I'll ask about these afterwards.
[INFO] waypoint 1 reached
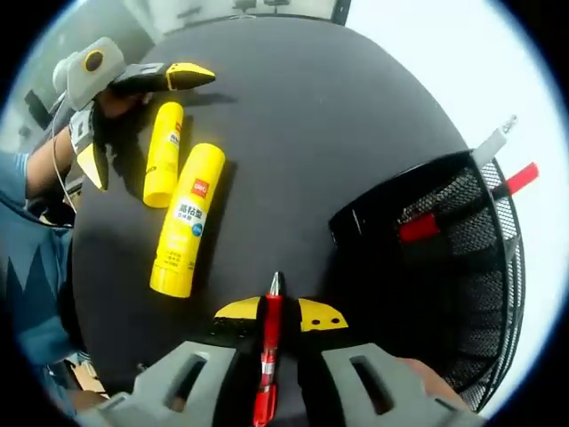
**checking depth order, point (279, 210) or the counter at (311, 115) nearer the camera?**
point (279, 210)

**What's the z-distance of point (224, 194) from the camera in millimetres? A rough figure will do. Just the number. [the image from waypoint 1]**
141

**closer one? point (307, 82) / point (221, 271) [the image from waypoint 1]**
point (221, 271)

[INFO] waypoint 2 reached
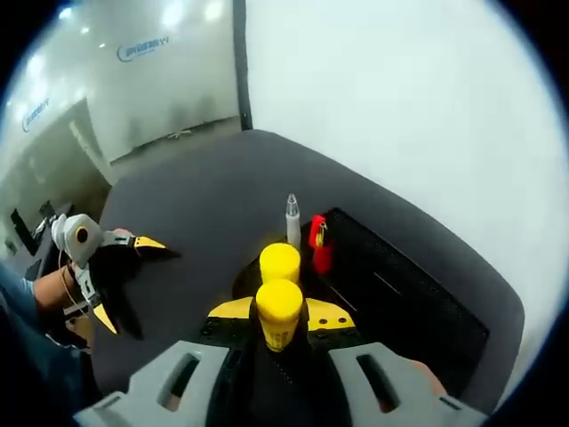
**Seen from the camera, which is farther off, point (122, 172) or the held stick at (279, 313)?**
point (122, 172)

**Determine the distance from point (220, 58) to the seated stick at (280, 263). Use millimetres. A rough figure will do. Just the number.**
927

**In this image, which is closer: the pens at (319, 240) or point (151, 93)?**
pens at (319, 240)

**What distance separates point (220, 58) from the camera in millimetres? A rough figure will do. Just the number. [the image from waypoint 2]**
609

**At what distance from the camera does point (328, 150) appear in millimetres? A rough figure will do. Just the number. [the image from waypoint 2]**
534

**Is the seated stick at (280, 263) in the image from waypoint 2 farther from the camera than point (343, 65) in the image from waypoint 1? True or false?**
false

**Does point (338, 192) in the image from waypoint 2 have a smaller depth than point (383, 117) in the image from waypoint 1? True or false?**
false

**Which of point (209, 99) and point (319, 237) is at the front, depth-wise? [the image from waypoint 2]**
point (319, 237)

